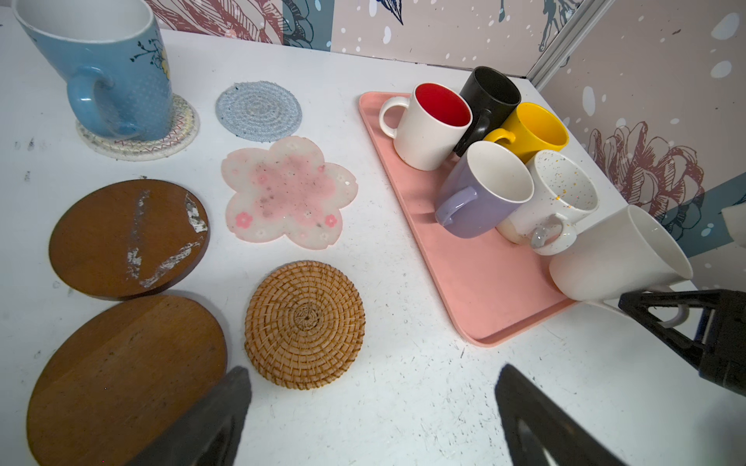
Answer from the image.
**Question:** how much distance between gripper fingers and the wicker coaster at [304, 324]
**Answer:** 159 mm.

**Question:** Is the gap between the fingertips and the pink tray at [476, 282] smaller than 100 mm?
**Answer:** No.

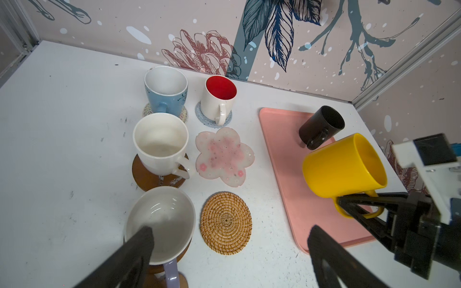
**Question:** how much distance between gripper fingers and the yellow ceramic mug
**Answer:** 223 mm.

**Question:** Is the gap between the fingertips and the salmon-pink tray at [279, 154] smaller than 300 mm?
**Answer:** No.

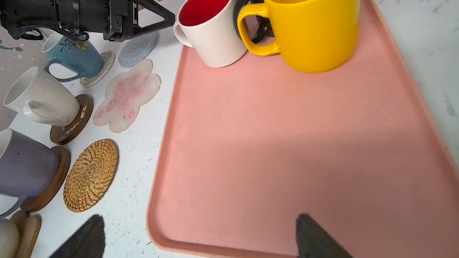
**Question:** how much distance between gripper fingers and the cork flower at [22, 245]
**Answer:** 394 mm.

**Question:** Is the gap between the fingertips and the lavender mug at [16, 168] smaller than 800 mm?
**Answer:** Yes.

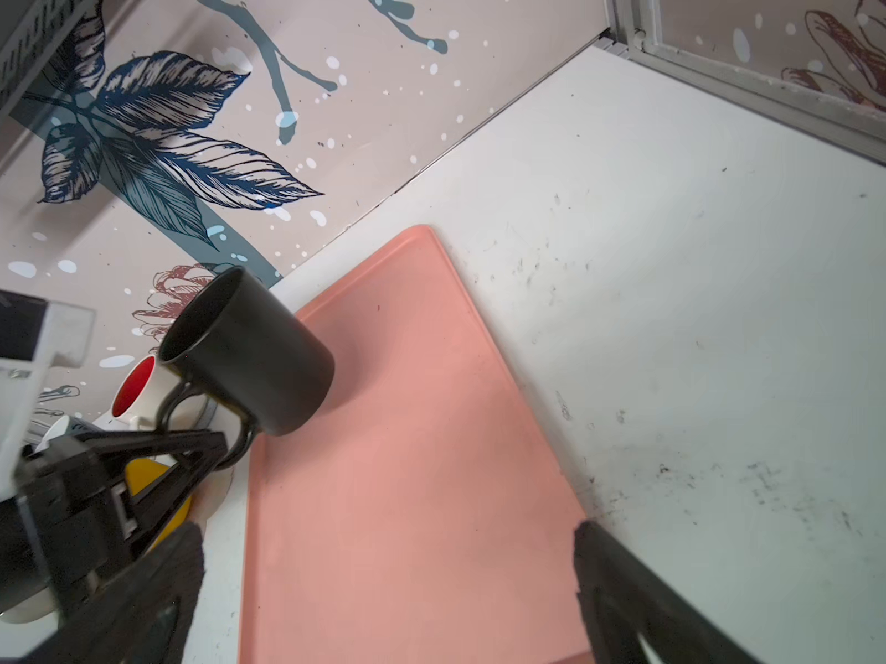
**Question:** how much distance between gripper fingers and the mug
**Answer:** 180 mm.

